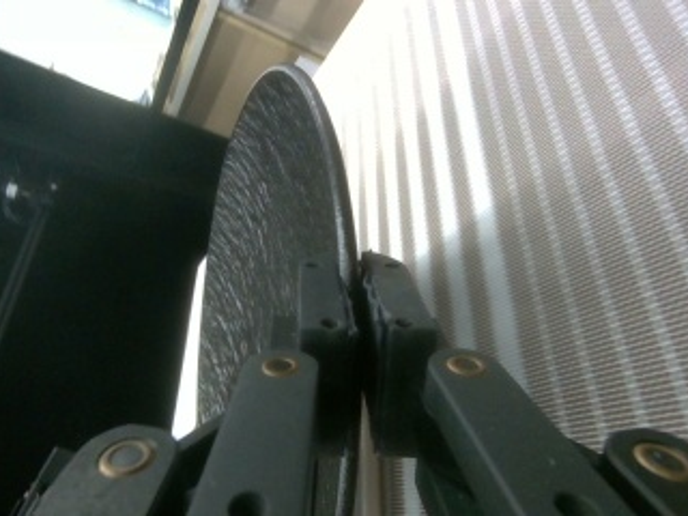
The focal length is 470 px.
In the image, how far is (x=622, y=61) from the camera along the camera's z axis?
183 millimetres

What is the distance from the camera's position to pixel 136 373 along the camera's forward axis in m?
1.43

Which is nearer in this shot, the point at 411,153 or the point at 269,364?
the point at 269,364

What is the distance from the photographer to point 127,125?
1397 millimetres

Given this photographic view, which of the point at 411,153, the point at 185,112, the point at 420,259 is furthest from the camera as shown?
the point at 185,112

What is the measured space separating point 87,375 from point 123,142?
727mm

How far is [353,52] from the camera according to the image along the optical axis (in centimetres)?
42.8

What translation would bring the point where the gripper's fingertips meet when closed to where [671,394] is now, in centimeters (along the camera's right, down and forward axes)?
(9.3, 3.2, 2.7)

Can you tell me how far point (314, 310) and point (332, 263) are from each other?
0.03 metres

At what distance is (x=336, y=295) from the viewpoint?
92 mm

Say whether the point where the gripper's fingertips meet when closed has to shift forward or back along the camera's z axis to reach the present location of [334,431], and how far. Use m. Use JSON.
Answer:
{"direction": "back", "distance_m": 0.029}

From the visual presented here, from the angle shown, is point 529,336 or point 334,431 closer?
point 334,431

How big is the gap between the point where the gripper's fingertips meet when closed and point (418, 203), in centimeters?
17.6

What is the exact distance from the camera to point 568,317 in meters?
0.17

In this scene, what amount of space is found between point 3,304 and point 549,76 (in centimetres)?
155.7

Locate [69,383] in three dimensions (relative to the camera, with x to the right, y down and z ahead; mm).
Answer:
(-822, 378, 1334)

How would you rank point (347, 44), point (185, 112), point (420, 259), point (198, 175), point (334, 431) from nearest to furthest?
point (334, 431) → point (420, 259) → point (347, 44) → point (198, 175) → point (185, 112)

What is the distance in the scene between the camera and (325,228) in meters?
0.13

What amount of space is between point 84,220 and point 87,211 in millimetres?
29

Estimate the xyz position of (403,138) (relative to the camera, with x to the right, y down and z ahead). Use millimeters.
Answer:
(39, -79, 315)

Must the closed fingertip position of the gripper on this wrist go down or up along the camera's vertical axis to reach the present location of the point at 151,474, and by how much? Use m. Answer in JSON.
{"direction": "down", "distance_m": 0.018}

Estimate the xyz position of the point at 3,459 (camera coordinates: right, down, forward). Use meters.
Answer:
(-0.947, 0.560, 1.219)

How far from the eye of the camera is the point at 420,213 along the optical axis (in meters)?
0.27

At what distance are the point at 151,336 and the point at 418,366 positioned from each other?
5.103 feet

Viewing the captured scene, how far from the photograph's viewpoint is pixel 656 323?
14.9cm

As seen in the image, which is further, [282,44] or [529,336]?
[282,44]

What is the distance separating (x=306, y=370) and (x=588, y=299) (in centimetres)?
13.6
